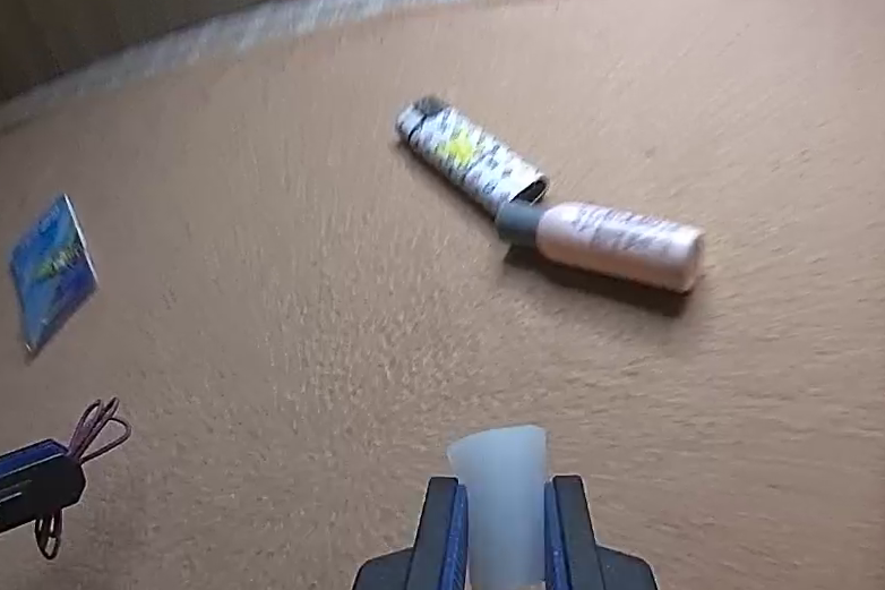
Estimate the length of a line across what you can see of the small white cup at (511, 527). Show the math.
Real size ≈ 2.8 cm
Edge pixels: (494, 430), (522, 589)
Apparent size = √((522 - 494)² + (589 - 430)²) = 161 px
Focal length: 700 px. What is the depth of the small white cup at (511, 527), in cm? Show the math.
Distance = focal length × real size / apparent size = 700 × 2.8 / 161 = 12.2 cm
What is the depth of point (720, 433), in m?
0.20
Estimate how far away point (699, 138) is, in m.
0.26
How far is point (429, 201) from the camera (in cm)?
28.3
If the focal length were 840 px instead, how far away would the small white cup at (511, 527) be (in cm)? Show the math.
Distance = focal length × real size / apparent size = 840 × 2.8 / 161 = 14.6 cm
